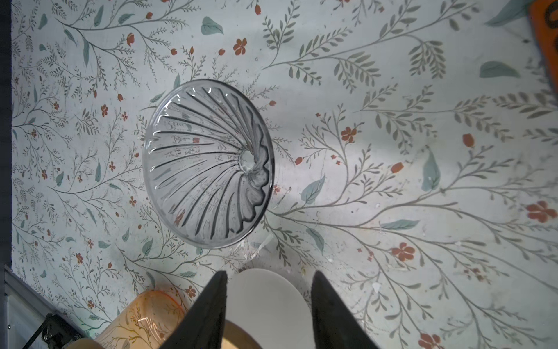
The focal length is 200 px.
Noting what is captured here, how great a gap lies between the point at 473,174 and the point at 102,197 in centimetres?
45.3

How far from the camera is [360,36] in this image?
0.555ft

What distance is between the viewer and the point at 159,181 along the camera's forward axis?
0.532 feet

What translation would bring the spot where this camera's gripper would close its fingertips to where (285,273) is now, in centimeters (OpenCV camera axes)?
(1.8, 5.3, 11.4)

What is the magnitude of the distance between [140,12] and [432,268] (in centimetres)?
41.8

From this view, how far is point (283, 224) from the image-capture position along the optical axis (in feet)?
0.68

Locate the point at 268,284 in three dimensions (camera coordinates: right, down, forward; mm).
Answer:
(-2, 117, 214)

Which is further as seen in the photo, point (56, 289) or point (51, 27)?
point (56, 289)

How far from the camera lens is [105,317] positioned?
329 millimetres

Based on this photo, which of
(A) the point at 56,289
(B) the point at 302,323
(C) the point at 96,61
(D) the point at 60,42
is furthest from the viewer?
(A) the point at 56,289

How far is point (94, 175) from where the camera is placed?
313 millimetres

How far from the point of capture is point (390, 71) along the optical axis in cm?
16.3

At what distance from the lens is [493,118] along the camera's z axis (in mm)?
143

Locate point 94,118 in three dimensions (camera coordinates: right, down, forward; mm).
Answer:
(-274, -75, 304)

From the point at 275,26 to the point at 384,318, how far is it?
0.919ft

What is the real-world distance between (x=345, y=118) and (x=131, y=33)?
0.982ft

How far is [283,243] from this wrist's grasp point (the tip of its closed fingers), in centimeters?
11.6

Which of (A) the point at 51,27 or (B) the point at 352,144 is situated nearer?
(B) the point at 352,144

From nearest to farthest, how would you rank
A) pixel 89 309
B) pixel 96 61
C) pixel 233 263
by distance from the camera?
pixel 233 263, pixel 96 61, pixel 89 309

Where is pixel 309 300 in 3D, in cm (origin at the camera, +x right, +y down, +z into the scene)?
(4.1, 12.6, 20.1)

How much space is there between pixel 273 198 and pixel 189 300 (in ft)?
0.59

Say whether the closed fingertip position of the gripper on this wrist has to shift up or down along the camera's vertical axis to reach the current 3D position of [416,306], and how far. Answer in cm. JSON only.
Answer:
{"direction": "down", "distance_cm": 6.0}

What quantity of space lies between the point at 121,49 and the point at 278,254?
1.087 feet

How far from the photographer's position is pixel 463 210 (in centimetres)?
15.2

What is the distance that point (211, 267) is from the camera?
24.4cm

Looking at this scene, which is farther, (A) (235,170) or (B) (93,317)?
(B) (93,317)

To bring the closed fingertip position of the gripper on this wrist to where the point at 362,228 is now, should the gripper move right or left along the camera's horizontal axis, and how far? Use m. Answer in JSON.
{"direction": "right", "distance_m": 0.086}
